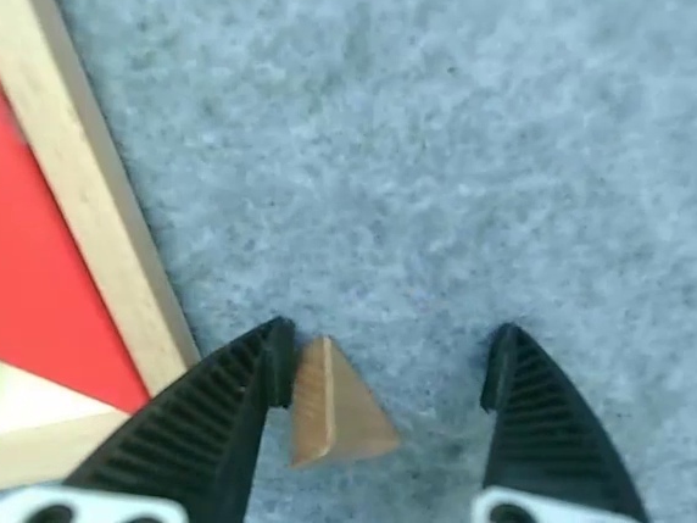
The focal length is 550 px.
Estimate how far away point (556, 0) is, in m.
0.09
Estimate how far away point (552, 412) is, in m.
0.09
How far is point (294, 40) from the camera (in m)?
0.09
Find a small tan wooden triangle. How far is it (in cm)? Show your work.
Location: (332, 406)
Edge pixels: (346, 356), (346, 460)
Apparent span = 460 - 356 = 104 px
True span: about 2.0 cm
Depth = focal length * true span / apparent span = 550 * 2.0 / 104 = 10.6 cm
